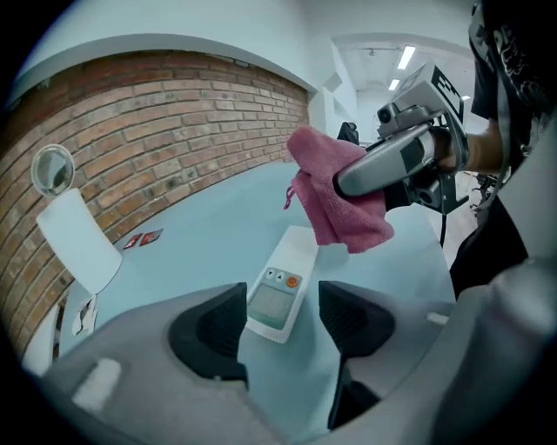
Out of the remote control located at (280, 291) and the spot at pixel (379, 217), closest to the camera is the spot at pixel (379, 217).
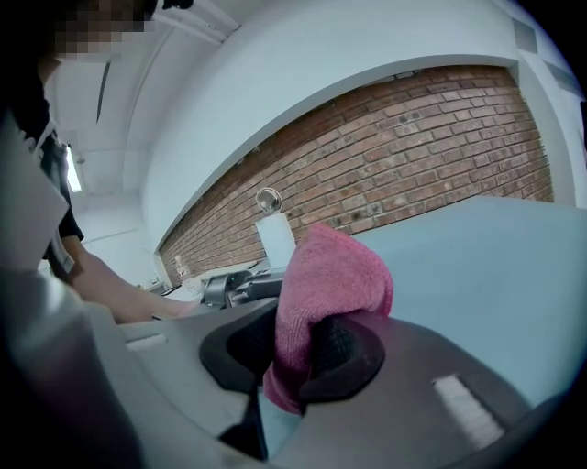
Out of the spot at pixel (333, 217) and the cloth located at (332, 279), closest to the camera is the cloth located at (332, 279).
